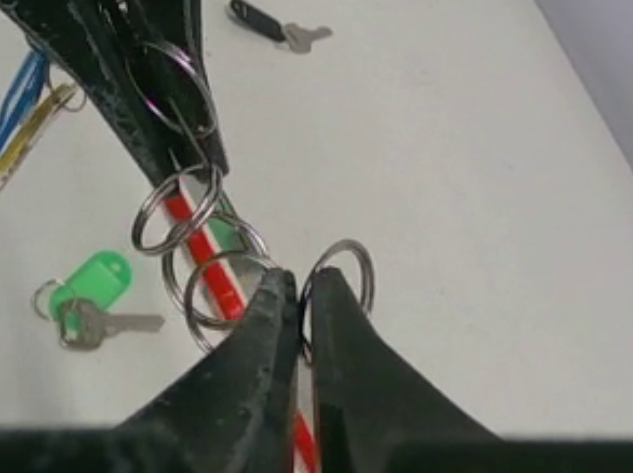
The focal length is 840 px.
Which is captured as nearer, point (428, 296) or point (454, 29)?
point (428, 296)

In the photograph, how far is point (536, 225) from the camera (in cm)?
62.3

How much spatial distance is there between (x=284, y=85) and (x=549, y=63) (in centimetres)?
35.1

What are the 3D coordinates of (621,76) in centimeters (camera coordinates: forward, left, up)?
(80.0, -29.3, 15.4)

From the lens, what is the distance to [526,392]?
516mm

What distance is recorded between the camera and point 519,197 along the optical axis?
631 millimetres

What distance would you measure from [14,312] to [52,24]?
0.776 feet

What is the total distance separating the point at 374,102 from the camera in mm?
598

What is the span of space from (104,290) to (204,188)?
9.06 inches

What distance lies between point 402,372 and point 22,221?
1.073ft

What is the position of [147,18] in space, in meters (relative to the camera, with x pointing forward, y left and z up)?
(0.159, 0.032, 0.042)

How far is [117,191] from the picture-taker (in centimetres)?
43.0

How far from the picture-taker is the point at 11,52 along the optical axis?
0.440m

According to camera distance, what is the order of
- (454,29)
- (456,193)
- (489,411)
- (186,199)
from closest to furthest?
(186,199) → (489,411) → (456,193) → (454,29)

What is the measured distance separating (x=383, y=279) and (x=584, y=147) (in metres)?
0.319

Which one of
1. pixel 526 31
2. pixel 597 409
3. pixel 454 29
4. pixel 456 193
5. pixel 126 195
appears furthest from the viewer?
pixel 526 31

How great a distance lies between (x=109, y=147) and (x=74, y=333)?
11.4cm

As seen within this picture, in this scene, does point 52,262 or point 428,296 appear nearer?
point 52,262

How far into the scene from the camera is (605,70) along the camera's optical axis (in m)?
0.814

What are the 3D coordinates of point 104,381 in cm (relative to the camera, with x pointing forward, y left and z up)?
(37.0, 9.2, -6.3)

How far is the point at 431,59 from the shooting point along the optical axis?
26.62 inches

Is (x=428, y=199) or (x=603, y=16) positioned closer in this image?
(x=428, y=199)

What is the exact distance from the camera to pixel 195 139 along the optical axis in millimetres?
180
